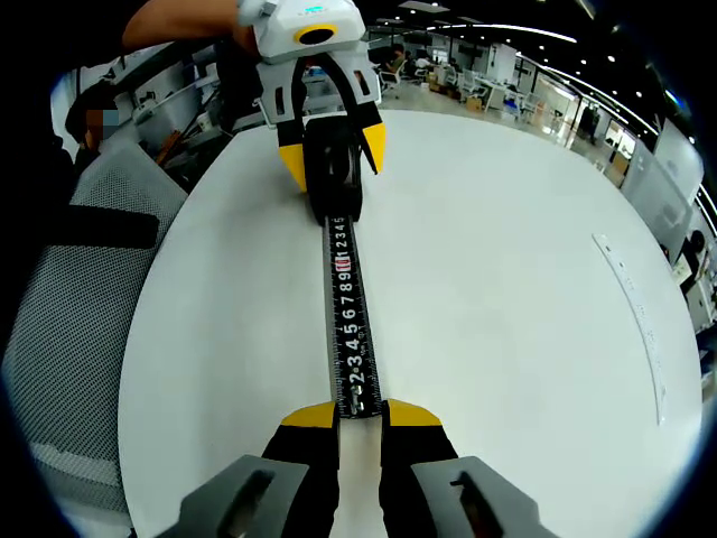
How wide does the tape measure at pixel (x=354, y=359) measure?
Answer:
23 mm
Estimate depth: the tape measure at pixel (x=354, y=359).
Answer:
The camera is 129 mm from the tape measure at pixel (x=354, y=359).
